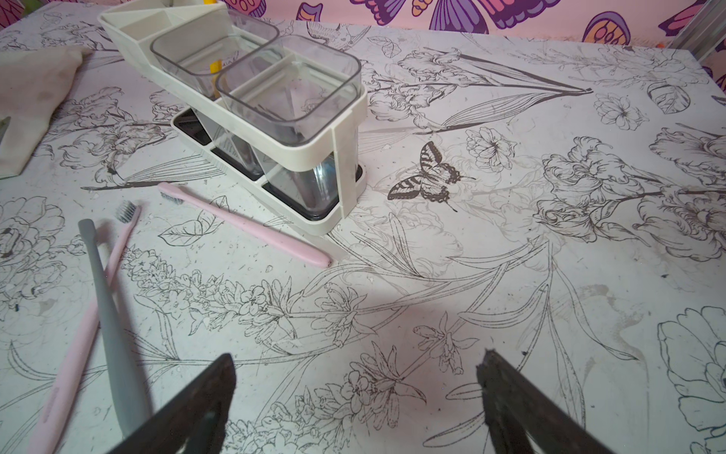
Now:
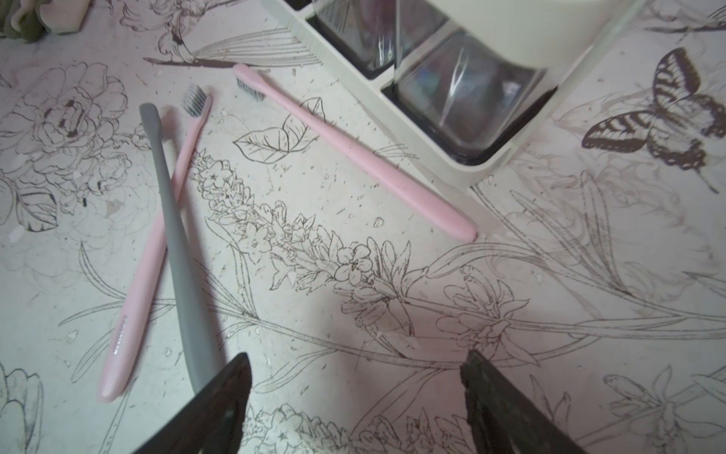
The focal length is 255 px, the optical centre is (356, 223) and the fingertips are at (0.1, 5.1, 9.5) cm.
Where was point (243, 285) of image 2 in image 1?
[166, 338]
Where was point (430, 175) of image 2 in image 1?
[301, 231]
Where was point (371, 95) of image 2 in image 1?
[256, 189]
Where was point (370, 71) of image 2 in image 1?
[256, 175]
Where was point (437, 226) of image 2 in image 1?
[307, 262]
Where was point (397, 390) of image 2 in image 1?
[287, 379]
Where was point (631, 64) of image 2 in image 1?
[408, 152]
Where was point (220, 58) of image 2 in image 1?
[147, 180]
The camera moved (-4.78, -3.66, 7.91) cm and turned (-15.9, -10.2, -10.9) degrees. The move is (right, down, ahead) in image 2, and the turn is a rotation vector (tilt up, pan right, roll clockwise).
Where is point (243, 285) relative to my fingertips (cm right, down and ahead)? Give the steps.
In image 1: (166, 338)
Lens distortion: small, but non-square pixels can throw off triangulation
Depth by eye: about 14.9 cm
Right of the camera: about -6.6 cm
Down from the camera: about 3.4 cm
Offset = (right, down, depth) - fingertips = (-6.6, 3.4, 14.9) - (0.1, 5.1, 9.5) = (-6.7, -1.7, 5.4) cm
Between the fingers? no
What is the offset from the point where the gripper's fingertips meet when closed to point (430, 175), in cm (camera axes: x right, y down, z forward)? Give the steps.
In image 1: (301, 231)
Lens distortion: small
Without the rotation = (301, 231) rotated by (15.9, 10.2, 10.9) degrees = (352, 153)
Disparity in x = 352 - 430 = -78 px
Pixels from centre = 352 - 356 = -4 px
Depth = (focal length * move right - pixels from centre * move ahead) / disparity = (255 * (-4.78) - (-4) * 7.91) / (-78) = (-1218.9 - (-31.64)) / (-78) = -1187.26 / (-78) = 15.2 cm
Right of the camera: about 4.4 cm
Down from the camera: about -2.7 cm
Offset = (right, down, depth) - fingertips = (4.4, -2.7, 15.2) - (0.1, 5.1, 9.5) = (4.3, -7.8, 5.7) cm
Between the fingers? no
